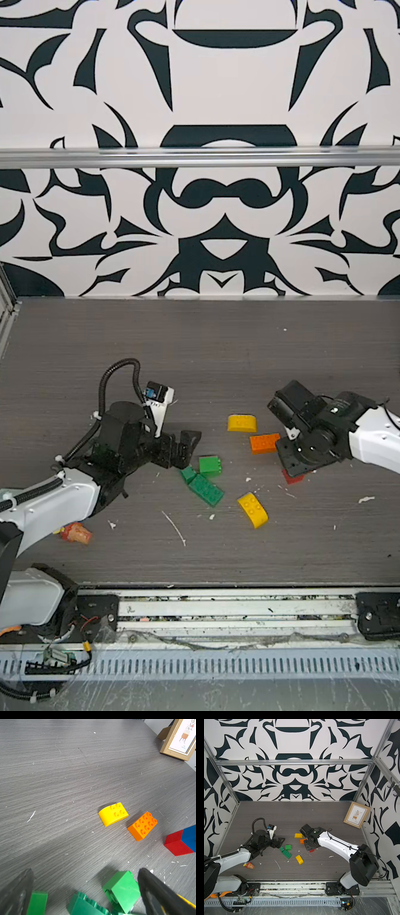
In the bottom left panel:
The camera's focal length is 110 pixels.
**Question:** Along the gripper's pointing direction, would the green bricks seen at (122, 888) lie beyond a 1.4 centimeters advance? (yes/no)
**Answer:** Yes.

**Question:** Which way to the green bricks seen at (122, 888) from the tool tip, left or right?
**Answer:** Right.

